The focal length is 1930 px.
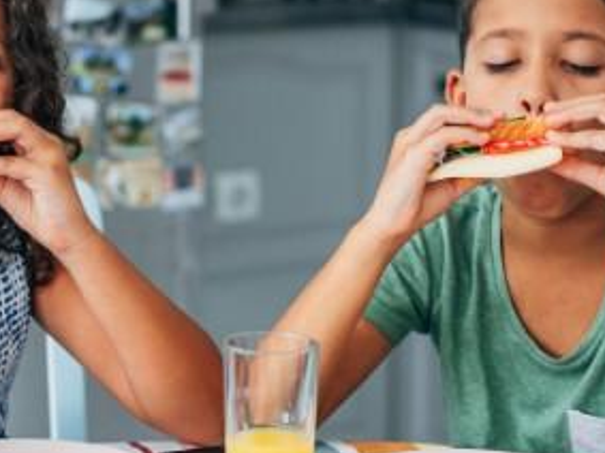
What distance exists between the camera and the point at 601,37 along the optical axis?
1864mm

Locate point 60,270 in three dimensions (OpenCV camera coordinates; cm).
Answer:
(-24, 4, 189)

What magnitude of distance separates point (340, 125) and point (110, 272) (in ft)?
6.57

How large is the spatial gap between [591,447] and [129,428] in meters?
1.33

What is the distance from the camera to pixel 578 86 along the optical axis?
6.10 ft

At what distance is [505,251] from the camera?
6.30 feet

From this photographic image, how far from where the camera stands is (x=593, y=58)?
6.09ft

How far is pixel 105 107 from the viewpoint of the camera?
295 cm

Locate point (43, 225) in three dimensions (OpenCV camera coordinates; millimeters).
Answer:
(-236, -1, 1760)

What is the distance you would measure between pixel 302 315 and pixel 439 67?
194 cm

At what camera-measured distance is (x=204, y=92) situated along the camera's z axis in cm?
359

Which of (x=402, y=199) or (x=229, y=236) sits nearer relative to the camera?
(x=402, y=199)

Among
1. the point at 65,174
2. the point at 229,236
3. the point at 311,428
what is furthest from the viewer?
the point at 229,236

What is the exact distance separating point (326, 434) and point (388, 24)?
2.70 ft

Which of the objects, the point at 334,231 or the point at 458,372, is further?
the point at 334,231

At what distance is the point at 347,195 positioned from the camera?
380 cm

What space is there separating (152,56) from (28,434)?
622 mm

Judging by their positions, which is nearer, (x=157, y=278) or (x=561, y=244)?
(x=561, y=244)

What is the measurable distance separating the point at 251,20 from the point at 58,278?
1730 millimetres

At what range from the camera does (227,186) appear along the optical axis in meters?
3.69

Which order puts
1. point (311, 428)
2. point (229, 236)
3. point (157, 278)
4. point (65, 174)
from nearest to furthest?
1. point (311, 428)
2. point (65, 174)
3. point (157, 278)
4. point (229, 236)

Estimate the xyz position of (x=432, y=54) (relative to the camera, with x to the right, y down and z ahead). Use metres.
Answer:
(0.25, -0.33, 3.70)

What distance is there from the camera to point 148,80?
299 cm
